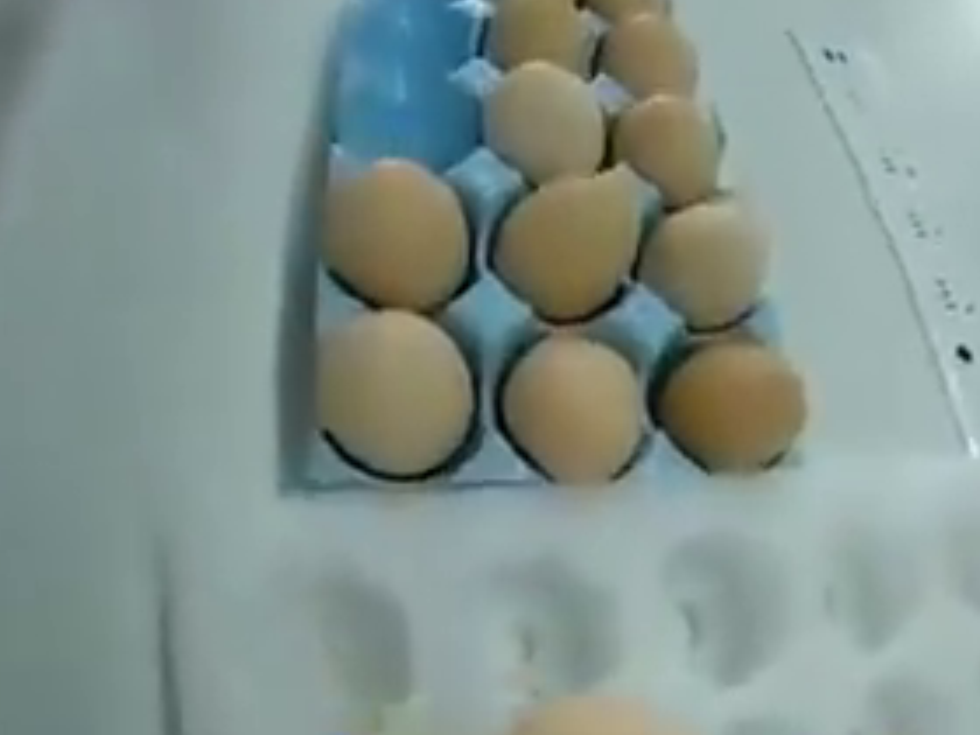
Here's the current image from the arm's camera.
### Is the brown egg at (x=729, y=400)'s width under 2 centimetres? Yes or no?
No.

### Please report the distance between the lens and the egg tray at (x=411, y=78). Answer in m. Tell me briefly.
The egg tray at (x=411, y=78) sits 0.241 metres from the camera.

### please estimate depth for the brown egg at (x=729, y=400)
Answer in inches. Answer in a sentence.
Seen from the camera, the brown egg at (x=729, y=400) lies at a depth of 8.3 inches.

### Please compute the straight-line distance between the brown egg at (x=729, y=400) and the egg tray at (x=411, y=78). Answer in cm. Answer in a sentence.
A straight line from the brown egg at (x=729, y=400) to the egg tray at (x=411, y=78) would be 16.4 centimetres long.

